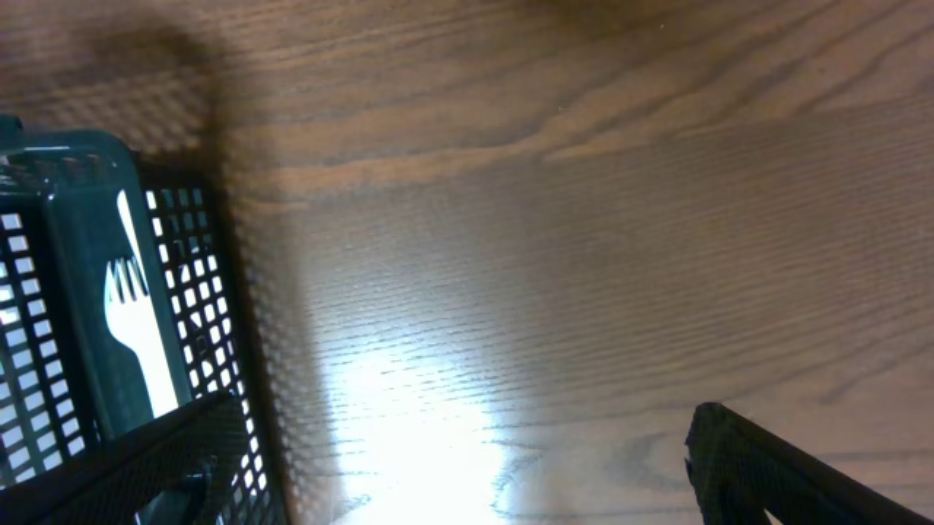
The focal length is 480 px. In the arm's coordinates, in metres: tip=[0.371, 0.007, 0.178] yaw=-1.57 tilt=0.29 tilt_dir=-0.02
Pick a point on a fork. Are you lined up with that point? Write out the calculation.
Fork: pixel (127, 301)
Going straight down, the gripper lands at: (462, 276)
Gap right in the image ~ -0.196 m
Gap up in the image ~ -0.014 m
Image right, in the arm's axes = (cos(yaw), sin(yaw)) = (cos(-1.57), sin(-1.57)) = (0.001, -1.000)
Image up, in the arm's axes = (-sin(yaw), cos(yaw)) = (1.000, 0.001)
Move = gap right * image right + gap up * image up = -0.196 * (0.001, -1.000) + (-0.014) * (1.000, 0.001) = (-0.014, 0.196) m
Target = tip + move = (0.371, 0.007) + (-0.014, 0.196) = (0.357, 0.203) m
Distance to move = sqrt((-0.014)**2 + 0.196**2) = 0.196 m
Lined up (within 0.02 m)? 0.196 >= 0.02, so no
